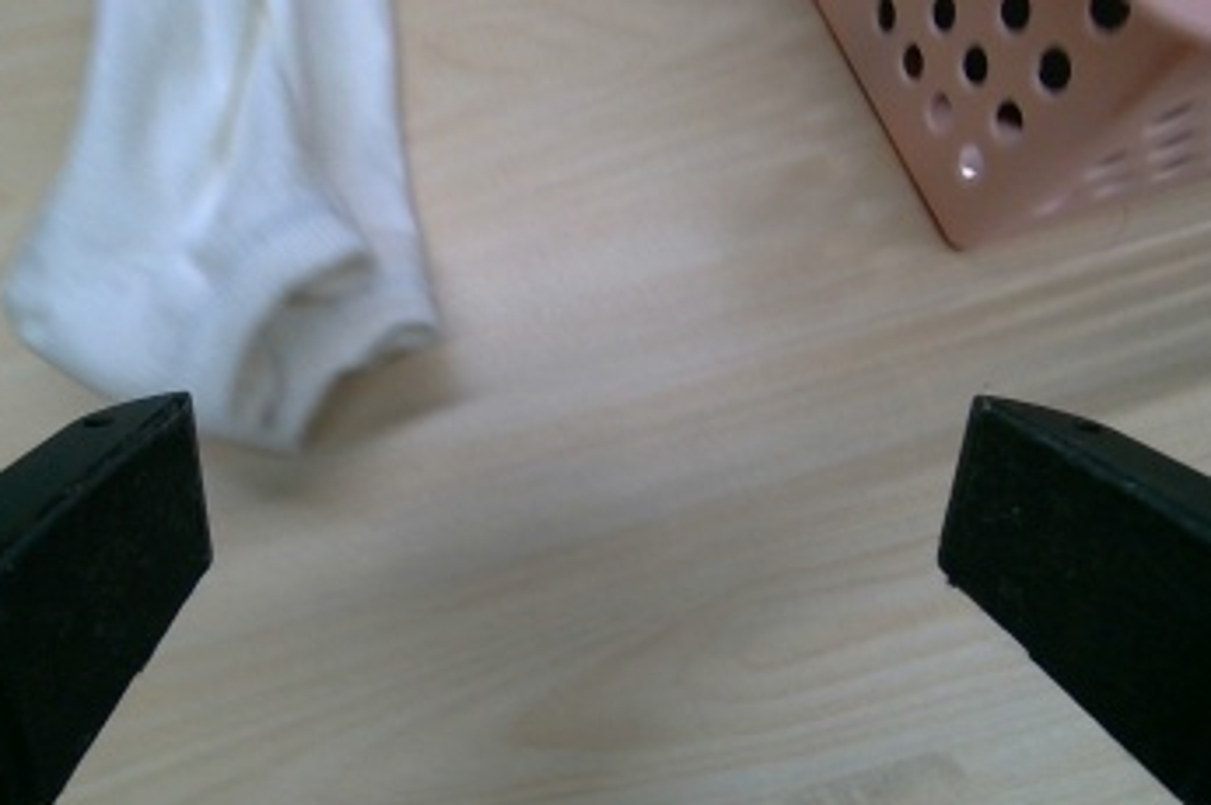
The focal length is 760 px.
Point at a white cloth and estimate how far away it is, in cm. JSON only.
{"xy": [218, 278], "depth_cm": 14.9}
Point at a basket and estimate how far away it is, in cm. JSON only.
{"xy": [1058, 106], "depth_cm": 14.6}
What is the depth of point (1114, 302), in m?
0.191
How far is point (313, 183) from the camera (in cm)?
15.4
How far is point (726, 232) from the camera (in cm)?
19.8
